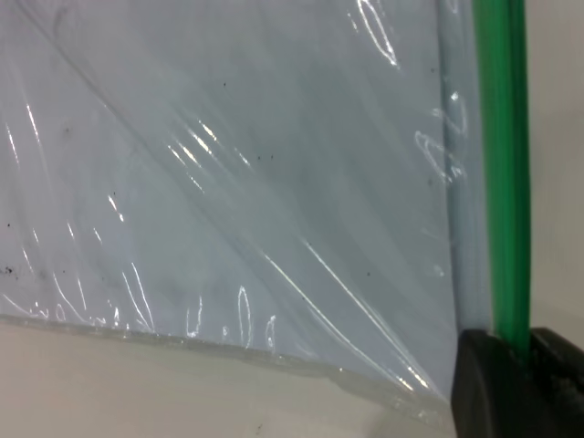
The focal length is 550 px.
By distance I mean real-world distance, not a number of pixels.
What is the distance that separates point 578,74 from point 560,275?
0.073m

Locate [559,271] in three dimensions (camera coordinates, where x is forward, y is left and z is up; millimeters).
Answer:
(181, -88, -15)

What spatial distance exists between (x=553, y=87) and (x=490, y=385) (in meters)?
0.139

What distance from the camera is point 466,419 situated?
0.113 meters

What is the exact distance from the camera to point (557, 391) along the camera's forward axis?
111 millimetres

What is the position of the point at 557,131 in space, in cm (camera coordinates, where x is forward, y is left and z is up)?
(19.5, -9.4, 3.2)

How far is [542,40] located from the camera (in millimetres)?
206

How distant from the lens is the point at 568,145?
0.193 metres

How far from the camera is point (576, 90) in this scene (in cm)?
19.7

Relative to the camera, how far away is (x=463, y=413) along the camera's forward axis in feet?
0.383

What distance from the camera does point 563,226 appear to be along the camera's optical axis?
18.5 centimetres

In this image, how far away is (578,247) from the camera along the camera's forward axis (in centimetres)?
18.2

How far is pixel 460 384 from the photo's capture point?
120 millimetres

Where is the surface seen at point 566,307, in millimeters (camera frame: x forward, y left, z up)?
(178, -88, -26)
